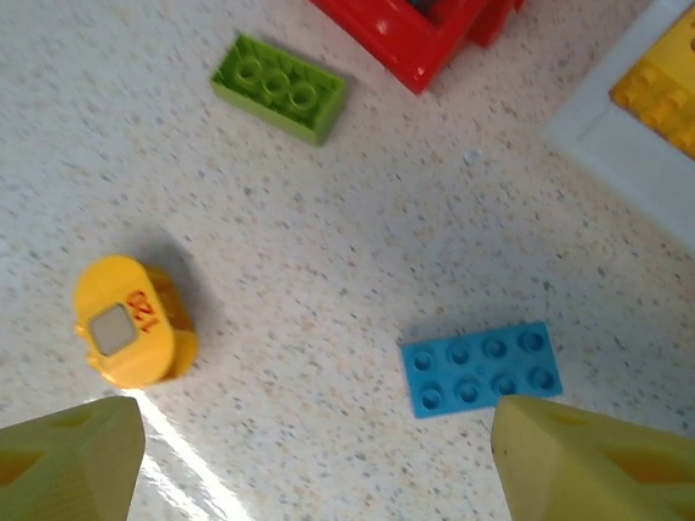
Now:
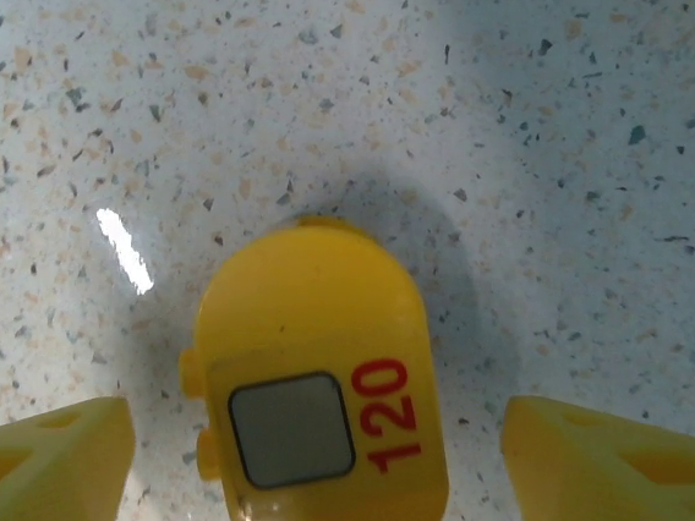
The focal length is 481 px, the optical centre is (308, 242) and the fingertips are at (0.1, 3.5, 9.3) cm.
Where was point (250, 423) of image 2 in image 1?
[98, 332]
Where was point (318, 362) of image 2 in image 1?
[114, 299]
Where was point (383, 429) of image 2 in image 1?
[143, 317]
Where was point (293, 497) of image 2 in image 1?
[119, 355]
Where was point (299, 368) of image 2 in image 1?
[109, 304]
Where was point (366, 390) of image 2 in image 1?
[133, 304]
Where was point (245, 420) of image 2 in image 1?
[96, 331]
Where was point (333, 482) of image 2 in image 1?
[131, 344]
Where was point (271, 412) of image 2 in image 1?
[104, 325]
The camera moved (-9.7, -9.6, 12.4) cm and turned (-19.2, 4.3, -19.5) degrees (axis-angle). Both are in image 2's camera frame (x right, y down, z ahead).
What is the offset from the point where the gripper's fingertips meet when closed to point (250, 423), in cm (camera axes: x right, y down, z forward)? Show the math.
In image 1: (98, 332)
Lens distortion: small
With the camera's turn undone = (98, 332) rotated by (19.2, -4.3, 19.5) degrees = (58, 86)
Shift in y = 86 - 423 = -337 px
Pixels from centre = 86 - 242 = -156 px
Depth = (focal length · move down - pixels from centre · move ahead) / shift = (481 · (-9.6) - (-156) · 12.4) / (-337) = (-4617.6 - (-1934.4)) / (-337) = -2683.2 / (-337) = 8.0 cm
Right of the camera = (x - centre x) · depth / focal length = (250 - 308) · 8.0 / 481 = -1.0 cm
Down from the camera = (y - centre y) · depth / focal length = (423 - 242) · 8.0 / 481 = 3.0 cm
Offset = (right, down, depth) - fingertips = (-1.0, 3.0, 8.0) - (0.1, 3.5, 9.3) = (-1.1, -0.5, -1.3) cm
Would closing now pinch that exact spot? yes
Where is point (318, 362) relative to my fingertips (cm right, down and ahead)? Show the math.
In image 1: (114, 299)
Lens distortion: small
With the camera's turn undone = (114, 299) rotated by (19.2, -4.3, 19.5) degrees = (82, 57)
Shift in y = 57 - 362 = -305 px
Pixels from centre = 57 - 242 = -185 px
Depth = (focal length · move down - pixels from centre · move ahead) / shift = (481 · (-9.6) - (-185) · 12.4) / (-305) = (-4617.6 - (-2294)) / (-305) = -2323.6 / (-305) = 7.6 cm
Right of the camera = (x - centre x) · depth / focal length = (318 - 308) · 7.6 / 481 = 0.2 cm
Down from the camera = (y - centre y) · depth / focal length = (362 - 242) · 7.6 / 481 = 1.9 cm
Offset = (right, down, depth) - fingertips = (0.2, 1.9, 7.6) - (0.1, 3.5, 9.3) = (0.1, -1.6, -1.7) cm
Would closing now pinch that exact spot? no
